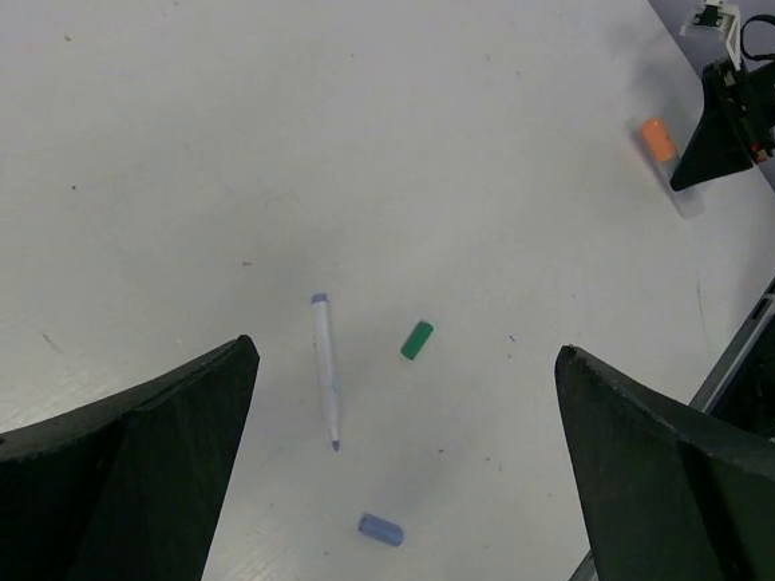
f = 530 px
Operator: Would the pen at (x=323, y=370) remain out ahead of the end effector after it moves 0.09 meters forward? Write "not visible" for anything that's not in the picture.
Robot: Yes.
